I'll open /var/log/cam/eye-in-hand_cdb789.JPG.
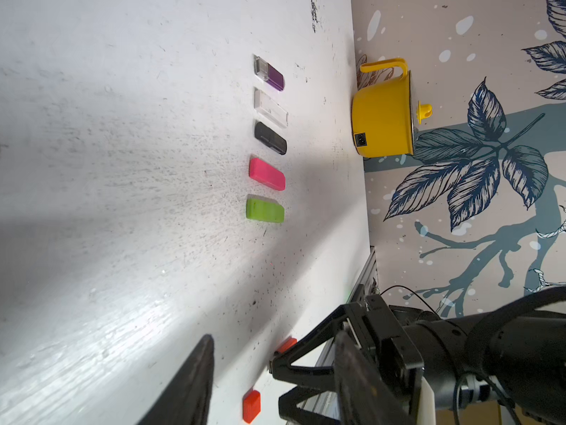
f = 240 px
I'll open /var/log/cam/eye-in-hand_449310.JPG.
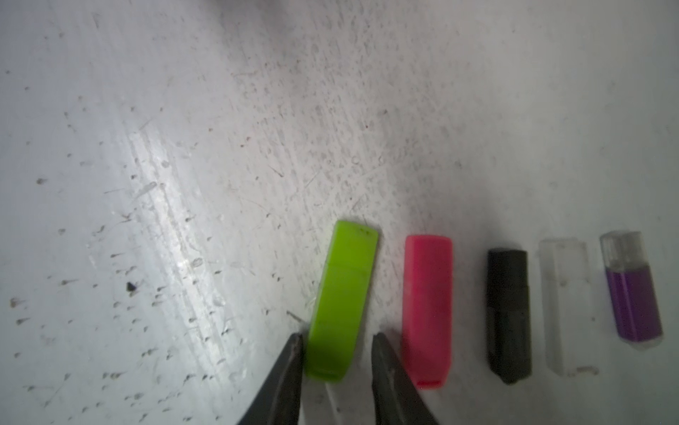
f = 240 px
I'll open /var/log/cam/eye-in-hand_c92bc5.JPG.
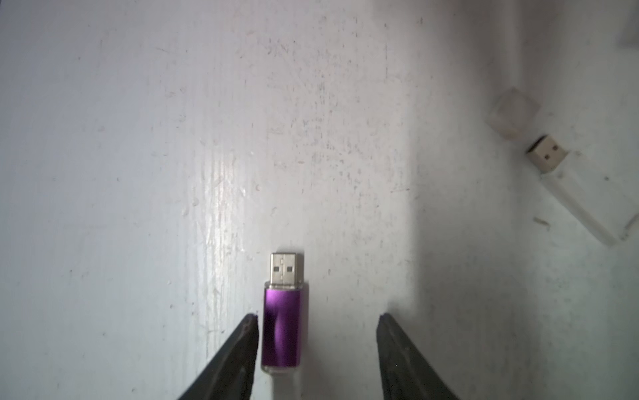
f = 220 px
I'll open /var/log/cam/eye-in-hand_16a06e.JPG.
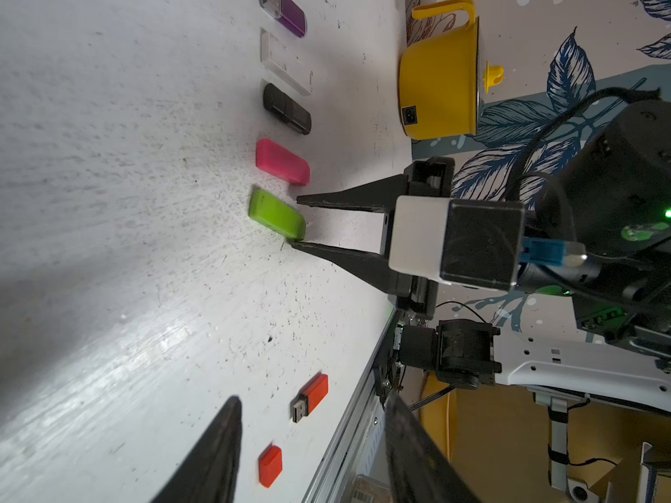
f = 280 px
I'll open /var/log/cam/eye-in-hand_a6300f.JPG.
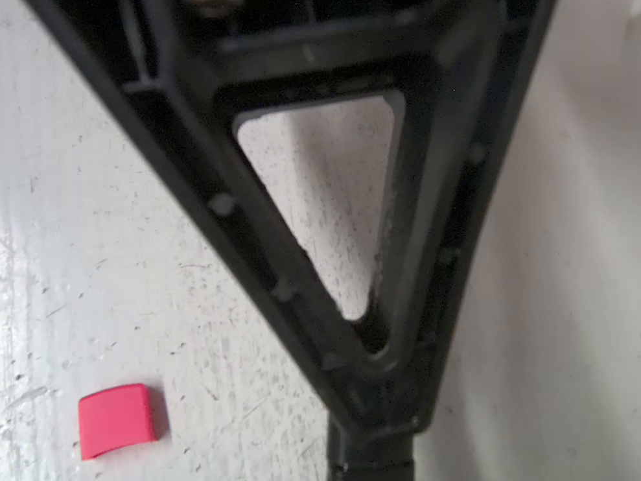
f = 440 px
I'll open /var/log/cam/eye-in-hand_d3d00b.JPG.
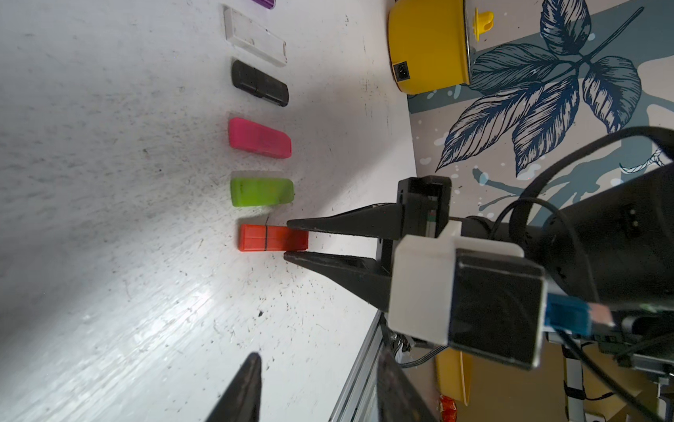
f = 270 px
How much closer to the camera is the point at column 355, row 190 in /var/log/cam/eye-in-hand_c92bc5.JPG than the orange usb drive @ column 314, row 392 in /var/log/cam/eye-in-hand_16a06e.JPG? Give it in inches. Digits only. 5.3
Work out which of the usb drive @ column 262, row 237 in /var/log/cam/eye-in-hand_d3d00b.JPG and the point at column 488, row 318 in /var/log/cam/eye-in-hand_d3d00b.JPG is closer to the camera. point at column 488, row 318 in /var/log/cam/eye-in-hand_d3d00b.JPG
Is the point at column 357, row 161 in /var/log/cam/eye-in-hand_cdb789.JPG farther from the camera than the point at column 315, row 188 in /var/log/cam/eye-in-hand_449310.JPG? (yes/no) Yes
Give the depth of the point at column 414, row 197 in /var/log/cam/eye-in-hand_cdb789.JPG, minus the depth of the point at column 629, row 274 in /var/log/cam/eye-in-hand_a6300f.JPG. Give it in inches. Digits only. 19.4
